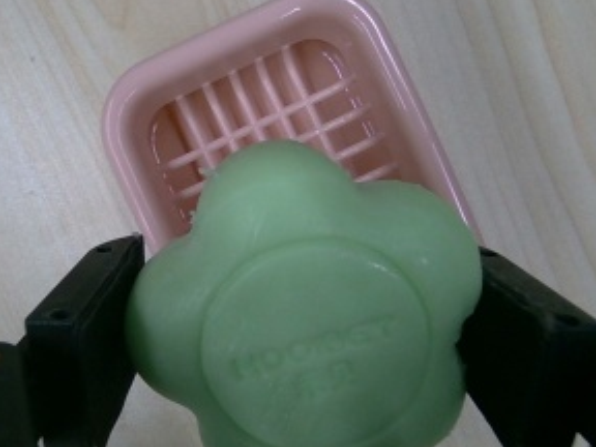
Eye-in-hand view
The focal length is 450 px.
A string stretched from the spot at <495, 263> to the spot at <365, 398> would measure 4 centimeters.
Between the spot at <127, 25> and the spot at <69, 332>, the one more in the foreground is the spot at <69, 332>.
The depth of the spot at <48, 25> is 15 centimeters.
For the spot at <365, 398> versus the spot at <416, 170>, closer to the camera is the spot at <365, 398>.
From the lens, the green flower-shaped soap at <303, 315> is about 7 centimeters away.
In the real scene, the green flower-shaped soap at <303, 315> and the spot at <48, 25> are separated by 14 centimeters, point to point.
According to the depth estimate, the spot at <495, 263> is 9 centimeters from the camera.
